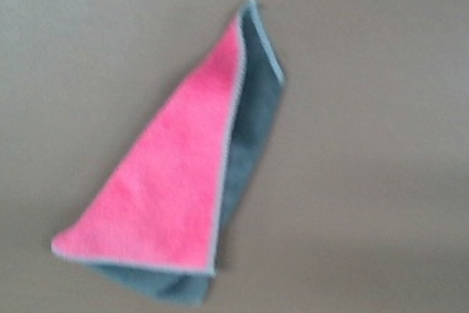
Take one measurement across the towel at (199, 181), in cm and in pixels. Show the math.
Real size ≈ 22.4 cm
Edge pixels: (119, 282), (284, 76)
Apparent size = √((284 − 119)² + (282 − 76)²) = 264 px
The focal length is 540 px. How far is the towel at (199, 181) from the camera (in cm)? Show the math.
Depth = focal length × real size ÷ apparent size = 540 × 22.4 ÷ 264 = 45.8 cm
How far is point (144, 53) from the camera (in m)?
0.439
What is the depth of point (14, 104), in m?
0.440
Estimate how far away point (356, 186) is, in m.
0.456
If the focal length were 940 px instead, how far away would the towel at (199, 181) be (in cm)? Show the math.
Depth = focal length × real size ÷ apparent size = 940 × 22.4 ÷ 264 = 79.8 cm
